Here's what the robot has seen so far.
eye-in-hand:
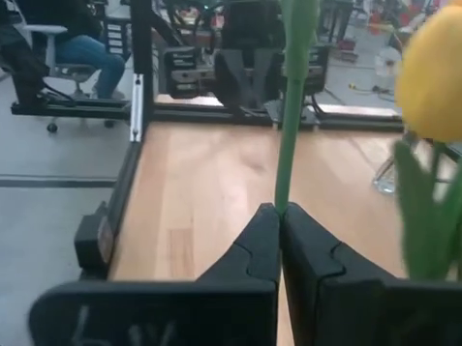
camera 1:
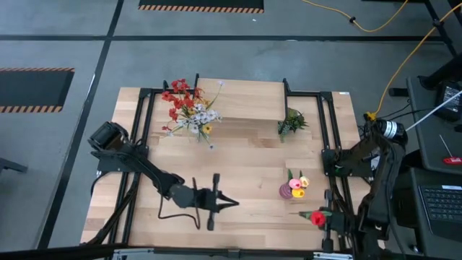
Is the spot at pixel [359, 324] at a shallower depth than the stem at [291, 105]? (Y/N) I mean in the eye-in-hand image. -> Y
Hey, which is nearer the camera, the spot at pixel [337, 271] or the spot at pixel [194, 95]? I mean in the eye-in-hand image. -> the spot at pixel [337, 271]
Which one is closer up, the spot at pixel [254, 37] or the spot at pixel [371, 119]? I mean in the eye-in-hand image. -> the spot at pixel [254, 37]
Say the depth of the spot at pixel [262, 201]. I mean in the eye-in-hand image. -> 51.4 cm
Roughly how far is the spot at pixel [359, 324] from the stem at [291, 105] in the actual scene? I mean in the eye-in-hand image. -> 6.8 cm
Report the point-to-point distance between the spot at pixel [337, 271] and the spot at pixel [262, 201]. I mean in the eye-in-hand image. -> 45.5 cm
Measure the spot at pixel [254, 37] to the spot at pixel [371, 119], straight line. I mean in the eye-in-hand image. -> 62.3 cm
